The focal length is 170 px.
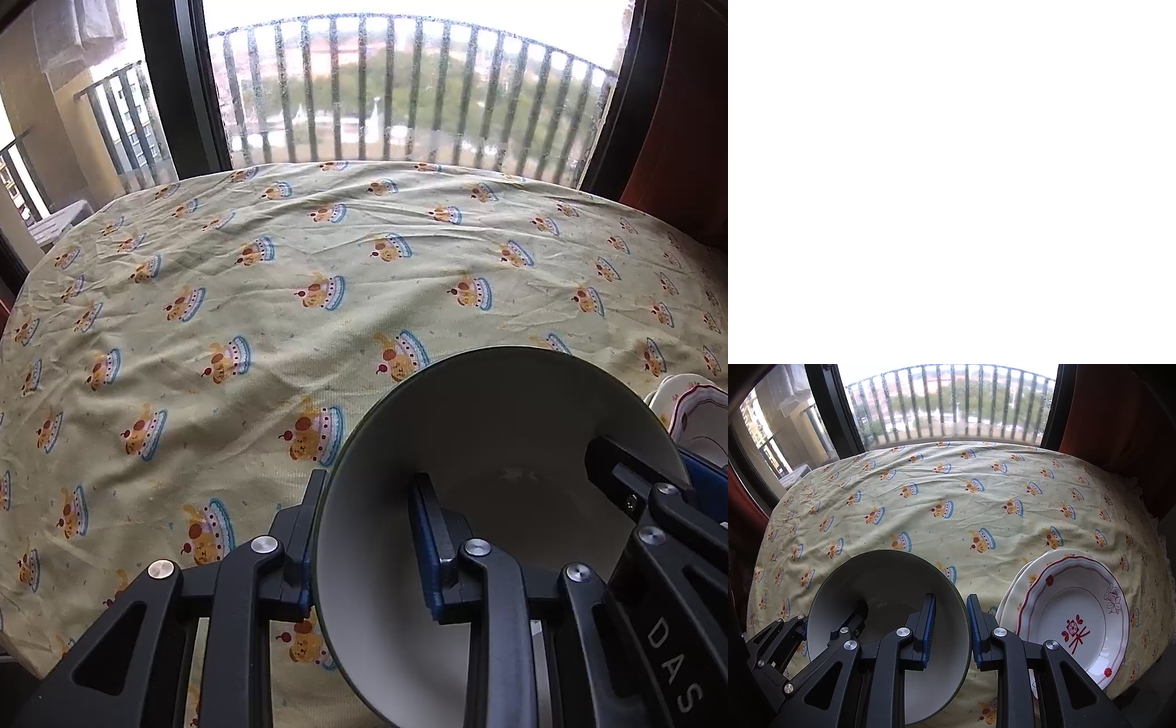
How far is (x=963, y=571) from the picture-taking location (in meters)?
0.219

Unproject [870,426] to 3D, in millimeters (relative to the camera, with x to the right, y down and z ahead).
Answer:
(-966, -1567, 1485)

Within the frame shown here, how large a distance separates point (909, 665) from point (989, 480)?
12.36 inches

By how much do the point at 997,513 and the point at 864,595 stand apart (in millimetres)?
220

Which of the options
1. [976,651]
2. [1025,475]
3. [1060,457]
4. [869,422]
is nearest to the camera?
[976,651]

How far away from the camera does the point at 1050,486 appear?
29.2cm

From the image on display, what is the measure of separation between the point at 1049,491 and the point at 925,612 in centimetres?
32.4

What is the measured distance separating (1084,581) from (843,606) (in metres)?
0.264

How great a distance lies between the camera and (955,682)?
0.262 feet

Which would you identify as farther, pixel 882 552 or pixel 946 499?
pixel 946 499

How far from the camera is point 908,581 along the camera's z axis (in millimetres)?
127

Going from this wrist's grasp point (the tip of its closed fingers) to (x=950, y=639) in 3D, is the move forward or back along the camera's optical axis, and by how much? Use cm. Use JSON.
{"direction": "back", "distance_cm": 2.3}

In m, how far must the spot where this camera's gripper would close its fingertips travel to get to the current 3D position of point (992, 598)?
0.085

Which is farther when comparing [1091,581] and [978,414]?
[978,414]

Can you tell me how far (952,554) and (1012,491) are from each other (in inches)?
6.45

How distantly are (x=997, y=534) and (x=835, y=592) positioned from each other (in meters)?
0.214

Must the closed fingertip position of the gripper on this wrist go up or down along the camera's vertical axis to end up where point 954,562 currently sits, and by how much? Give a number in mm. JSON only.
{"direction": "up", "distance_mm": 28}

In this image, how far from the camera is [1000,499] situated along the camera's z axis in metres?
0.271

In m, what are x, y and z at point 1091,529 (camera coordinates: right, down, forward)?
(0.263, -0.049, 0.242)

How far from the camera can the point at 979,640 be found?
0.076m

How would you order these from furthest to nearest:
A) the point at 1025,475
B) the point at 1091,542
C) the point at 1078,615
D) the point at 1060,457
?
the point at 1060,457, the point at 1025,475, the point at 1091,542, the point at 1078,615

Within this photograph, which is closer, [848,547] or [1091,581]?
[1091,581]

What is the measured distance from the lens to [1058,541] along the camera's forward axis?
23.3cm

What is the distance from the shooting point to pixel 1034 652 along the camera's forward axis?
2.66 inches

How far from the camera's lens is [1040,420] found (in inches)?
52.81

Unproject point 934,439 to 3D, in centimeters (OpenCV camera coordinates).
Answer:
(-19.6, -138.8, 170.8)

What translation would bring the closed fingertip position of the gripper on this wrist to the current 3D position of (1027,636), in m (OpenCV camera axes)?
(0.070, 0.038, 0.007)
